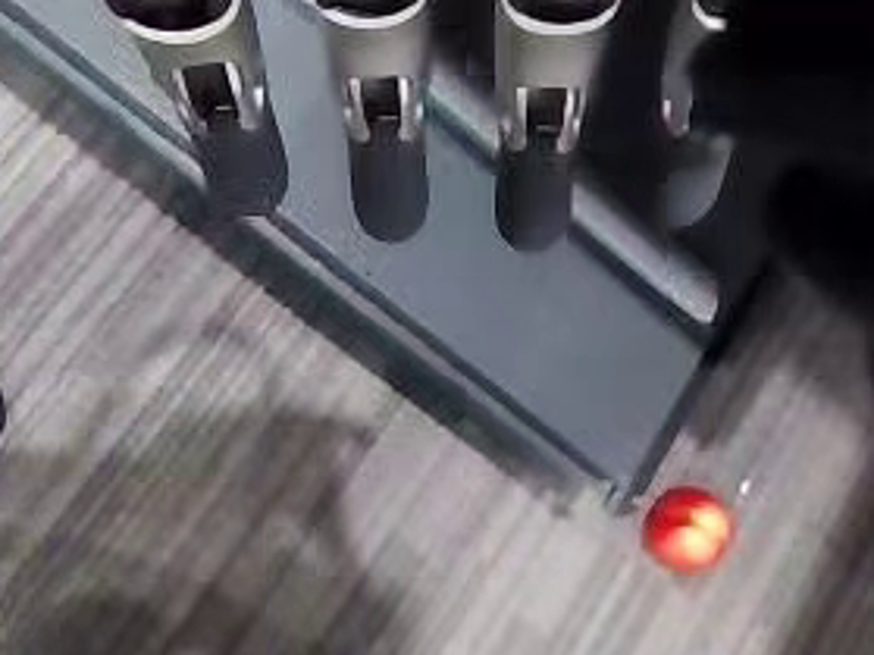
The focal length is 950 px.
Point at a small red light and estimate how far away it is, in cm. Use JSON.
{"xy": [687, 528], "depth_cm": 69.4}
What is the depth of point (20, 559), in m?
0.561
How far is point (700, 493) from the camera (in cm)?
71.7
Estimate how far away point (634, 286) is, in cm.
59.6
